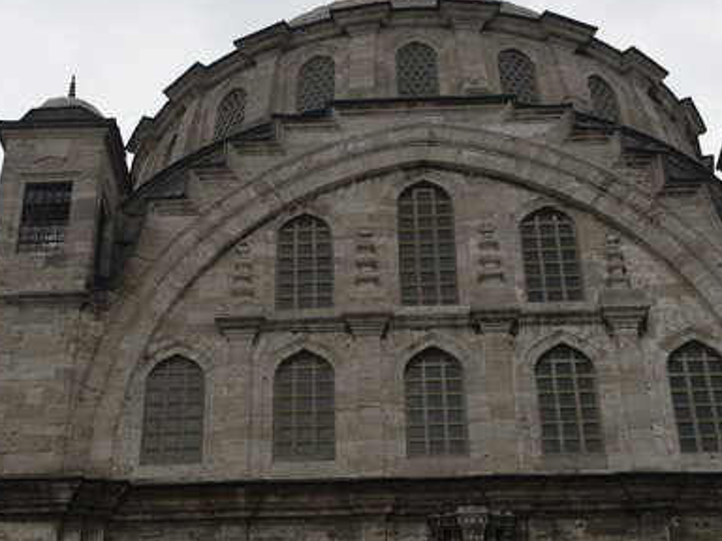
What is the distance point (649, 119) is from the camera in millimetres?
25501

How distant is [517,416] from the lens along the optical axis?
1810cm

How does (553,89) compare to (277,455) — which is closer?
(277,455)

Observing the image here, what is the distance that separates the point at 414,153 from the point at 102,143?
4447 mm

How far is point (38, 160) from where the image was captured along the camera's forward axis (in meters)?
20.3

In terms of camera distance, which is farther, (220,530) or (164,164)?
(164,164)

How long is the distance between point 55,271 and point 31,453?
2.75 meters

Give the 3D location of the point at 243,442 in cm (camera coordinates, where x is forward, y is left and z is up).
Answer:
(1792, 146, -213)

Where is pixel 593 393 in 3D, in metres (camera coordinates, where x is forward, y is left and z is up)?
(18.35, -2.91, -1.55)

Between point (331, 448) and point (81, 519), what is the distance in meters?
3.17

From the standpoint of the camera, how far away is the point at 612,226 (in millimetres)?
19990

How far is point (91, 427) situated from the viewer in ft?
59.2

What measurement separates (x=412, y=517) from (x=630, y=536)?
255 cm

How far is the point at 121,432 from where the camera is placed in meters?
18.1

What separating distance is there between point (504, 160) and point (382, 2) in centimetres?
586

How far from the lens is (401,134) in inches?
821

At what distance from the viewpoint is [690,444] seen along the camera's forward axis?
58.7 ft

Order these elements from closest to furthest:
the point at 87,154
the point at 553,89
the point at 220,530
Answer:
the point at 220,530 → the point at 87,154 → the point at 553,89

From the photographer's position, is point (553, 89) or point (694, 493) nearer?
point (694, 493)

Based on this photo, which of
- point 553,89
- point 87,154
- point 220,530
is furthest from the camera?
point 553,89

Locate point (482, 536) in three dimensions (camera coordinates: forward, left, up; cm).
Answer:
(1682, -140, -307)

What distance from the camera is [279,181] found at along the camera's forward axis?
67.0 feet

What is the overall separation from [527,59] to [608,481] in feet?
32.9
